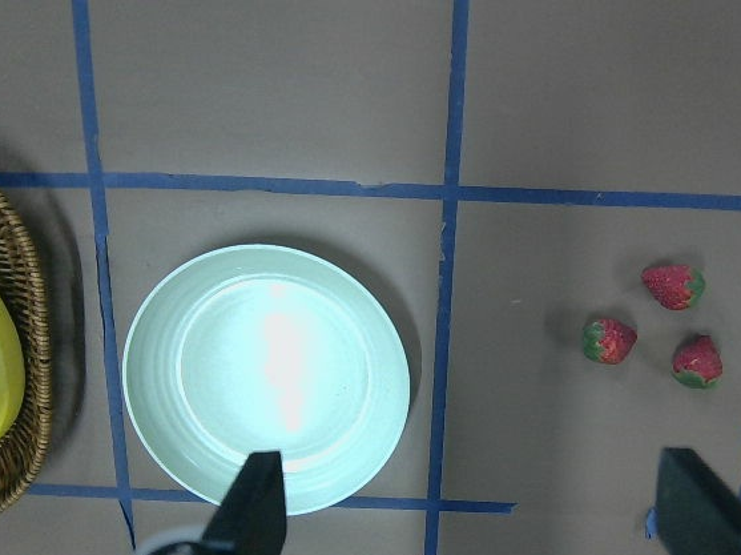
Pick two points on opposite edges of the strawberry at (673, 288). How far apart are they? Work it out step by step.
Real size ≈ 2.9 cm
Edges: (673, 265), (673, 309)
Size in the image = 309 - 265 = 44 px
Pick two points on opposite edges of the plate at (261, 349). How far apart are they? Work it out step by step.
Real size ≈ 19.7 cm
Edges: (123, 356), (409, 397)
Size in the image = sqrt((409 - 123)^2 + (397 - 356)^2) = 289 px
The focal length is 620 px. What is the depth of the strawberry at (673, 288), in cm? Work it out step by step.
Distance = focal length * real size / size in the image = 620 * 2.9 / 44 = 40.9 cm
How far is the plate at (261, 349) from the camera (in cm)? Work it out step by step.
Distance = focal length * real size / size in the image = 620 * 19.7 / 289 = 42.3 cm
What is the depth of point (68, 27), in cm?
39.2
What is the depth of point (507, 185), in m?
0.42
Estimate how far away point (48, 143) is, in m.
0.41
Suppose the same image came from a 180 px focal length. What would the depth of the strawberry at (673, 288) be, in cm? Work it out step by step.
Distance = focal length * real size / size in the image = 180 * 2.9 / 44 = 11.9 cm
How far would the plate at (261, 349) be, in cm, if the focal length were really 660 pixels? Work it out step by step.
Distance = focal length * real size / size in the image = 660 * 19.7 / 289 = 45.0 cm
